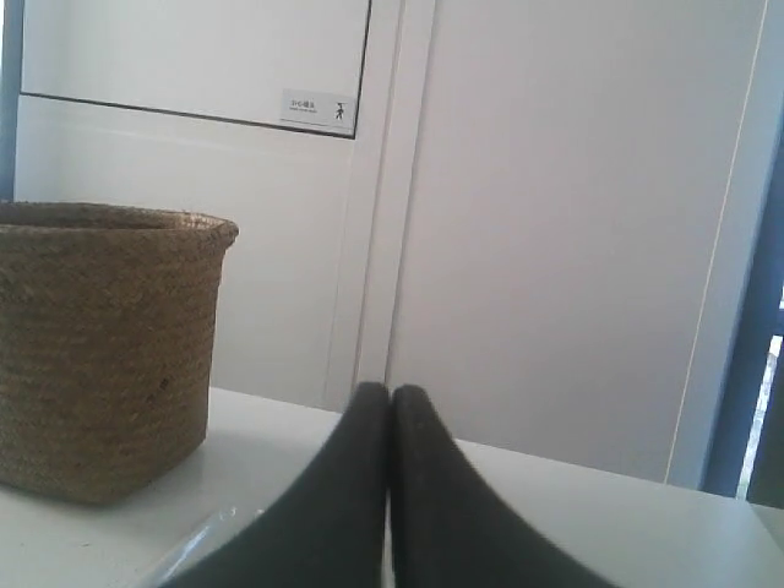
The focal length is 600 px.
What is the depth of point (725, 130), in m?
0.885
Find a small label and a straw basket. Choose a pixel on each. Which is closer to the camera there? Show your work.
Small label: pixel (320, 109), depth ~ 112.3 cm
Straw basket: pixel (99, 344), depth ~ 48.4 cm
Comparison: 48.4 < 112.3
Answer: straw basket
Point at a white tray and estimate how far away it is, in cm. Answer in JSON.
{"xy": [185, 553], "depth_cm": 49.5}
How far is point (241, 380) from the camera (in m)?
1.229
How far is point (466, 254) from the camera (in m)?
1.024
